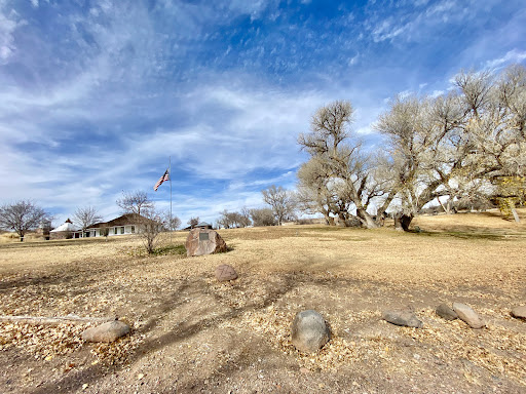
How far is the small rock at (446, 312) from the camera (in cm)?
397.5
